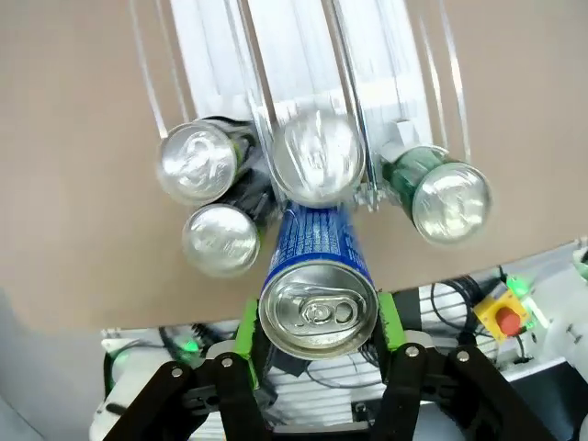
* **point column 560, row 222 depth estimate:** 0.319 meters
* **camera depth of point column 292, row 282:** 0.137 meters
* **viewer distance to point column 80, row 376:** 1.801 meters
* **measured distance point column 446, row 159 to point column 292, row 282:** 0.126 meters
* **farther object (point column 446, row 159 | point column 60, row 376):** Point column 60, row 376
* **shallower of point column 74, row 75 and point column 227, row 270:** Point column 227, row 270
